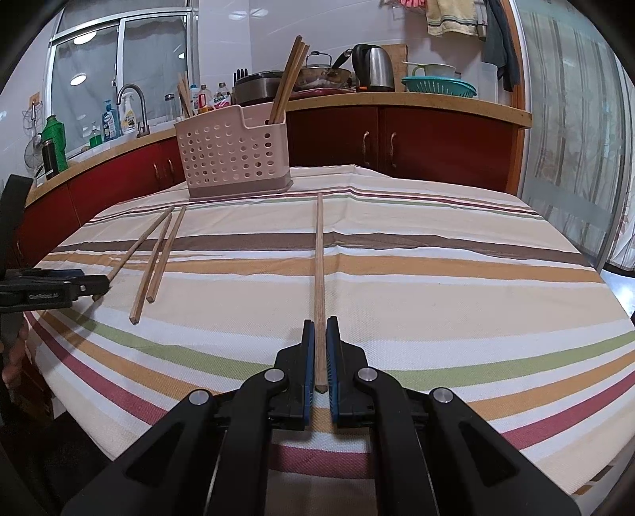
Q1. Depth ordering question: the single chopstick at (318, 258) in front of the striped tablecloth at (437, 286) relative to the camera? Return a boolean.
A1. False

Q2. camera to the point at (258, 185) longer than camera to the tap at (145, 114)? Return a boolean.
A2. False

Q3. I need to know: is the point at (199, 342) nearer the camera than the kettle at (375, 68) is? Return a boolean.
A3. True

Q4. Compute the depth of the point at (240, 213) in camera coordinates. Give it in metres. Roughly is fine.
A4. 0.29 metres.

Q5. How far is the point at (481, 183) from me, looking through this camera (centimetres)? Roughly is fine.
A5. 50 centimetres.

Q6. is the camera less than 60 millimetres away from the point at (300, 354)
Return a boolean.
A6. False

